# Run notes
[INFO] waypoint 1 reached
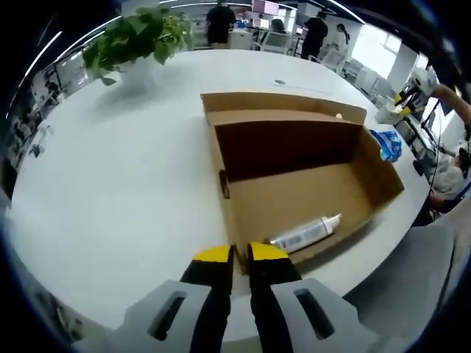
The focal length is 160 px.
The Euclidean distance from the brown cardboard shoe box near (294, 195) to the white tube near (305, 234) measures 73 mm.
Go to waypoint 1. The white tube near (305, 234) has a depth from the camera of 168 mm.
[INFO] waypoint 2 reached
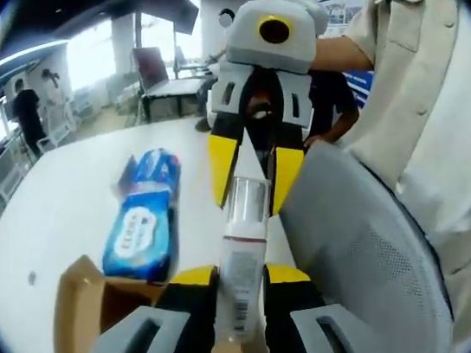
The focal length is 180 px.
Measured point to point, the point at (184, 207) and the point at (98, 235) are 208 mm apart.
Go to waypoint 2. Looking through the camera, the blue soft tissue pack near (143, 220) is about 286 mm away.
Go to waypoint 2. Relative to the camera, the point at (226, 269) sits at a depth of 101 mm.
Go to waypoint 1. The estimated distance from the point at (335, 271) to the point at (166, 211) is 263 mm.
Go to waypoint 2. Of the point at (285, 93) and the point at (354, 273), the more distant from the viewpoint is the point at (354, 273).
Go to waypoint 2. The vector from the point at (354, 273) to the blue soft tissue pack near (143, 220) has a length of 359 mm.
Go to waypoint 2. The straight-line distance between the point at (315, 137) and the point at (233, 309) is 914 mm.
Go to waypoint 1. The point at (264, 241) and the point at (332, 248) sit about 112 mm from each other.
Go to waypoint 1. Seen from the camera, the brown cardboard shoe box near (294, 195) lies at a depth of 228 mm.
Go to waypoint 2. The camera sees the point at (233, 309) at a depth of 86 mm.
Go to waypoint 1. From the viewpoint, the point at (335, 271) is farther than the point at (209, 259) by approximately 84 mm.
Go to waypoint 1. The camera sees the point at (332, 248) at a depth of 186 mm.
